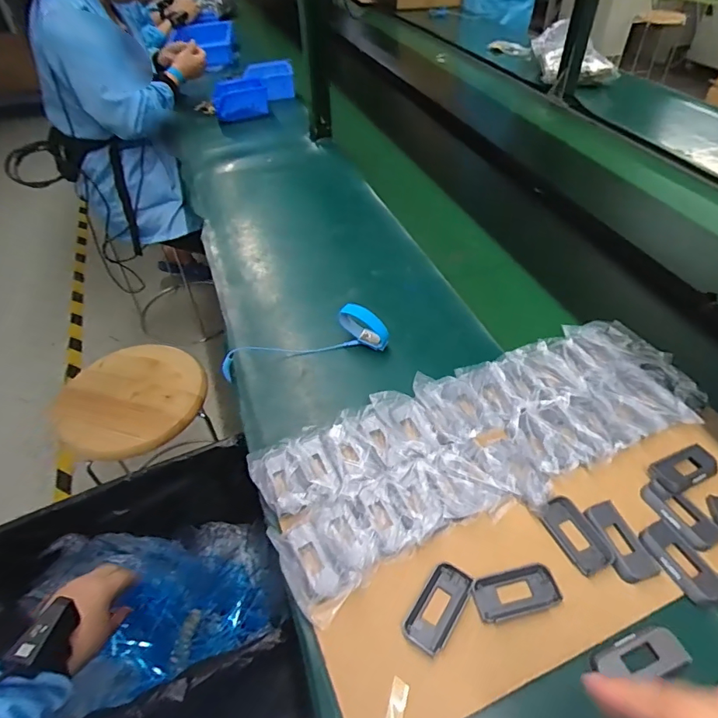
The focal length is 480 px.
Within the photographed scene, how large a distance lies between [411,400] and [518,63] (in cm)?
148.8

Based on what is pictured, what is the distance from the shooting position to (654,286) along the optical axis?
79.8 cm

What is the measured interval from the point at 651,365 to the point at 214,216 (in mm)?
764

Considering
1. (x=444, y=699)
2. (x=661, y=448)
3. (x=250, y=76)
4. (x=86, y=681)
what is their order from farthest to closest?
(x=250, y=76) > (x=86, y=681) > (x=661, y=448) > (x=444, y=699)

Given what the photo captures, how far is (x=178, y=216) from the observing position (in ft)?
4.319

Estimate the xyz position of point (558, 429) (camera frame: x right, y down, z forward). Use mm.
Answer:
(226, 80, 549)

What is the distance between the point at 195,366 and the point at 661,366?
83.7 cm

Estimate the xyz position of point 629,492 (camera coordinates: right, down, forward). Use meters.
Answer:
(0.278, 0.137, 0.499)

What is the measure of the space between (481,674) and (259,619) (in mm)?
439

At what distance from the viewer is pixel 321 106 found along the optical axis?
1045mm

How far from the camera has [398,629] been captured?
1.393ft

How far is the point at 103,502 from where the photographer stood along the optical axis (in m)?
0.721

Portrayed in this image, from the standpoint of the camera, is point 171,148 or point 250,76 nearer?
point 171,148

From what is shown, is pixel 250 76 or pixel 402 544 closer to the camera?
pixel 402 544

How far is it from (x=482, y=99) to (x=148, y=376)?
1.239 metres

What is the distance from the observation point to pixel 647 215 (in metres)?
0.998

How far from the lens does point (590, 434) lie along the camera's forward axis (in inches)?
21.24

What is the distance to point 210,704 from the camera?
548mm

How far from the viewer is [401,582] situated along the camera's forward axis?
450 millimetres

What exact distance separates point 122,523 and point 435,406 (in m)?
0.524

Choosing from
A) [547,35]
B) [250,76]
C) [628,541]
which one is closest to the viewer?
[628,541]

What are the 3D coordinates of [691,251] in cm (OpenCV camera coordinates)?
(64.4, -20.9, 93.8)

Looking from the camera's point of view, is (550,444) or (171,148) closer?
(550,444)
